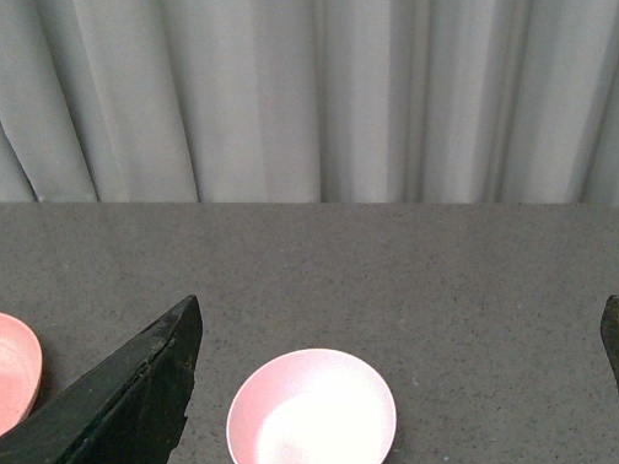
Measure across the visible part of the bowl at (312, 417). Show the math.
True size ~ 12.5 cm
Edges: (227, 417), (397, 417)
Apparent size = 397 - 227 = 170 px
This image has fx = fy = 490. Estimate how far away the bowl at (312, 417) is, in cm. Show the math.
Distance from the camera = focal length * true size / apparent size = 490 * 12.5 / 170 = 36.0 cm
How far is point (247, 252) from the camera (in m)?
0.59
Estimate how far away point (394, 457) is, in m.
0.37
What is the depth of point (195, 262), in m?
0.57
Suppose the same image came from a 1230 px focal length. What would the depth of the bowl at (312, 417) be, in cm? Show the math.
Distance from the camera = focal length * true size / apparent size = 1230 * 12.5 / 170 = 90.4 cm
